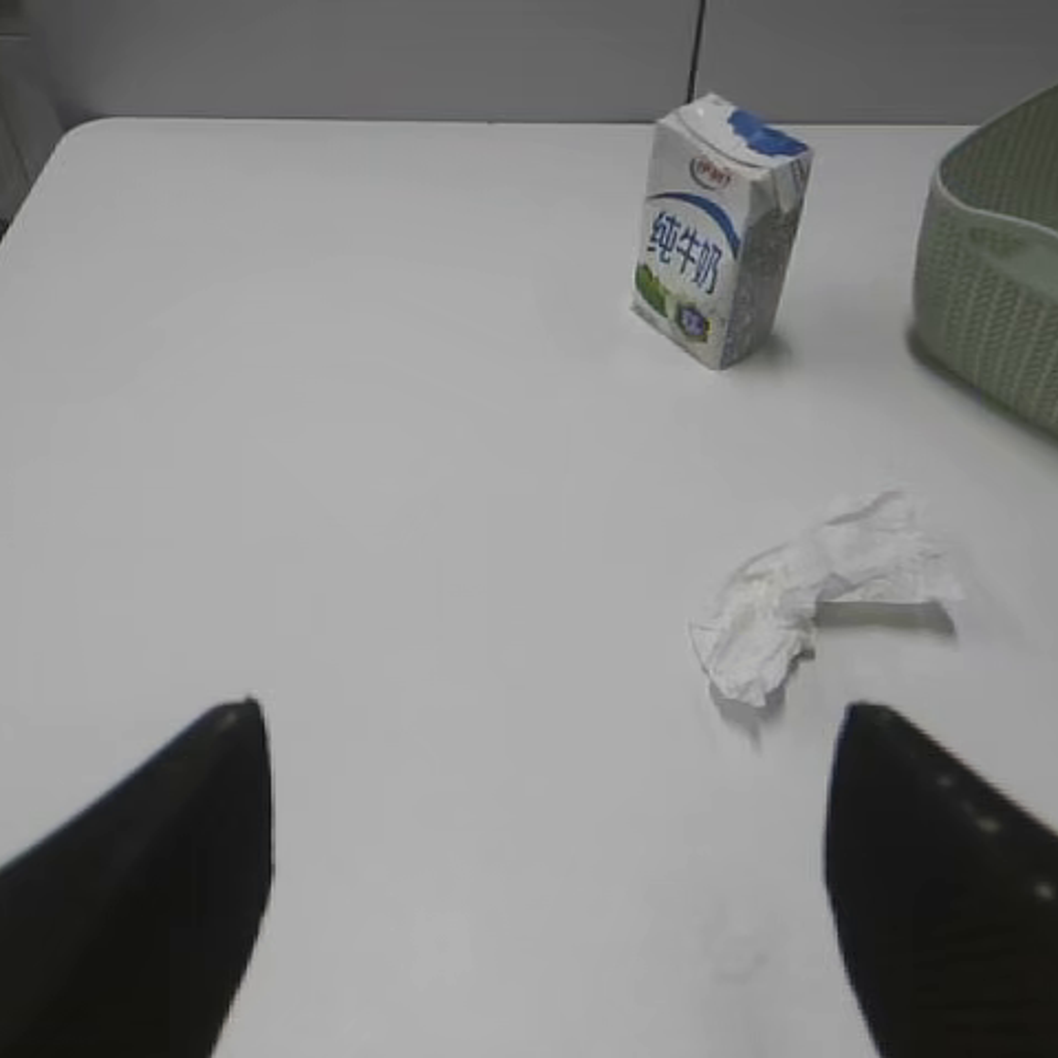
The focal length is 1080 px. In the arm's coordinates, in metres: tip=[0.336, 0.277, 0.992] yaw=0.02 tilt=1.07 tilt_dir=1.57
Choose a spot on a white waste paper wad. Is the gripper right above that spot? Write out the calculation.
White waste paper wad: at (871, 552)
Where the gripper would land: below the picture
Offset right in the picture: about 0.143 m
Offset up in the picture: about 0.213 m
Picture right, in the arm's axes = (cos(yaw), sin(yaw)) = (cos(0.02), sin(0.02)) = (1.000, 0.020)
Picture up, in the arm's axes = (-sin(yaw), cos(yaw)) = (-0.020, 1.000)
Move = offset right * picture right + offset up * picture up = 0.143 * (1.000, 0.020) + 0.213 * (-0.020, 1.000) = (0.139, 0.216) m
Target = tip + move = (0.336, 0.277) + (0.139, 0.216) = (0.475, 0.493) m
Length of the move = sqrt(0.139^2 + 0.216^2) = 0.257 m
Lined up (within 0.02 m)? 0.257 >= 0.02, so no
